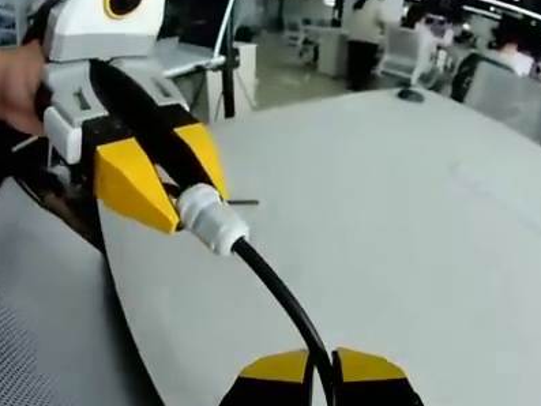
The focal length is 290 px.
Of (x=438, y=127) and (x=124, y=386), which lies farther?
(x=438, y=127)

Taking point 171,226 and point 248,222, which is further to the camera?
point 248,222

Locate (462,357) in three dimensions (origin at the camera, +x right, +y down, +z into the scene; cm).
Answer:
(18.3, 15.4, 20.6)

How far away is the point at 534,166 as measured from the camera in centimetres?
52.9

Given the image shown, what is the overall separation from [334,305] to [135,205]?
0.226m

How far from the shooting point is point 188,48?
667 mm

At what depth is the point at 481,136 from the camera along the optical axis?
65.5cm

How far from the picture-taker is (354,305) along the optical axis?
0.893 ft

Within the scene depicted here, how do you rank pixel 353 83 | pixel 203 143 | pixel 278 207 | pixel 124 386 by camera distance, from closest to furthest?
pixel 203 143 → pixel 124 386 → pixel 278 207 → pixel 353 83

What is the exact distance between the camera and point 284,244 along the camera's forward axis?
345mm

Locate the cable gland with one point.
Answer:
(211, 220)

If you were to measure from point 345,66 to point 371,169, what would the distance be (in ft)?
11.873

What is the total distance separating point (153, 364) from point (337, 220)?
0.286 m

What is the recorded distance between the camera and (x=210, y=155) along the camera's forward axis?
13.9 centimetres

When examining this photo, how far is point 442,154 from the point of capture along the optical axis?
1.777 feet

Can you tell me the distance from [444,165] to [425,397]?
46.2 cm

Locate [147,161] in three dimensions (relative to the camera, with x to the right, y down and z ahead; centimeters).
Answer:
(-5.3, -1.8, 11.6)

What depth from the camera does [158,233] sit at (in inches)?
14.29
